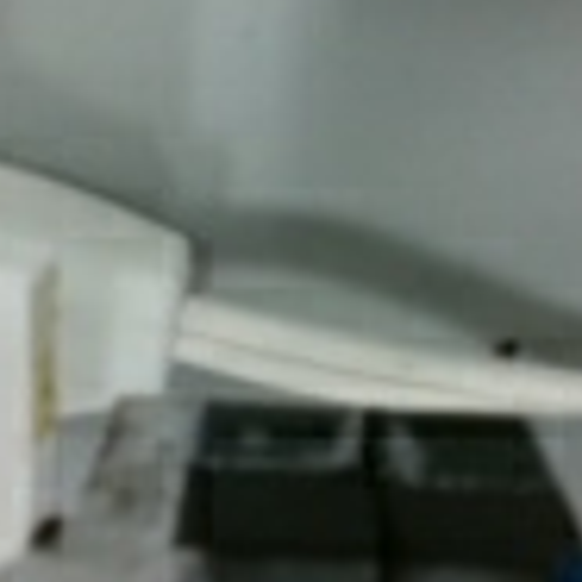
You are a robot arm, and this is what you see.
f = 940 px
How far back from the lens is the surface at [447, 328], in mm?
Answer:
It's roughly 99 millimeters from the lens.
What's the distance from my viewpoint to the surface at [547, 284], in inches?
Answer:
Depth: 3.8 inches.
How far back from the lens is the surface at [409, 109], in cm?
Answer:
I'd say 8.9 centimeters.
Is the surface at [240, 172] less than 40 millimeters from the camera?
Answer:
Nope
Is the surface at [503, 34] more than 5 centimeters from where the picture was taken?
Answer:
Yep
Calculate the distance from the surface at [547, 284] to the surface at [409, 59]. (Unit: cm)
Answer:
It comes to 2.7 centimeters.
